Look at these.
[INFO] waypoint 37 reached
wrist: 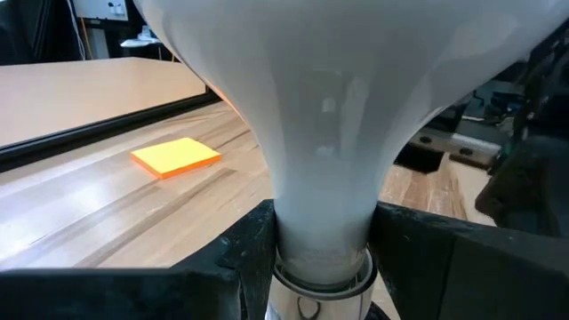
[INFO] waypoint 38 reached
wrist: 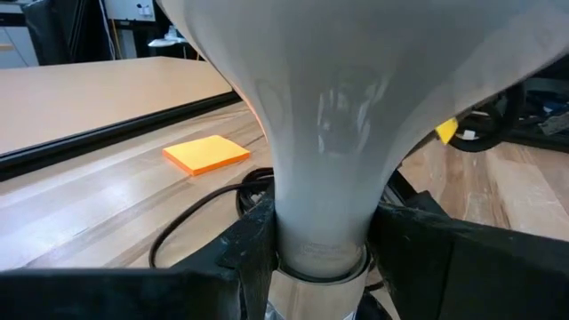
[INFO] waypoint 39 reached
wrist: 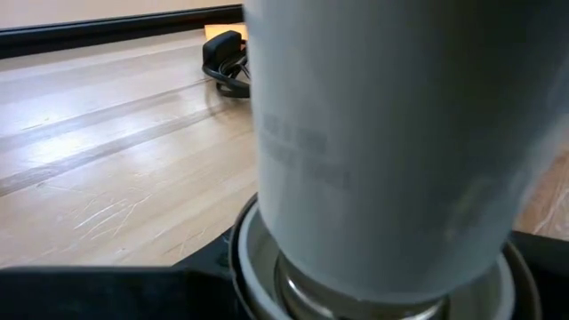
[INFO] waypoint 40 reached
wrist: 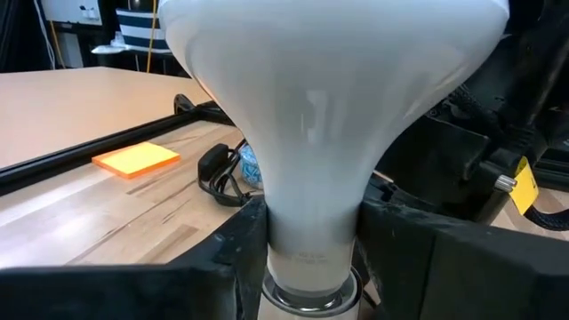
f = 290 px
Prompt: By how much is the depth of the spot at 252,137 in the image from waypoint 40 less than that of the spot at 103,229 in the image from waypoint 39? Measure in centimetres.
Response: 6.6 centimetres

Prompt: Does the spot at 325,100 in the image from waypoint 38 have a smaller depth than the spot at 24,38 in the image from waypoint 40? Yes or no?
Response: yes

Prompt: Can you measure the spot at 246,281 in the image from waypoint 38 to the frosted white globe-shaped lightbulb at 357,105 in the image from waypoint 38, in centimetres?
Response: 4.7 centimetres

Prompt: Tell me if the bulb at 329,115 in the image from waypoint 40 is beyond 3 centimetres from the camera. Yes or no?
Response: yes

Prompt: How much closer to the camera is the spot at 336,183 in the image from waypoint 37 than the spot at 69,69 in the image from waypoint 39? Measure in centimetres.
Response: 20.4 centimetres

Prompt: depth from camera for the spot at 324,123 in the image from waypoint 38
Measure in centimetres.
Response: 6.8 centimetres

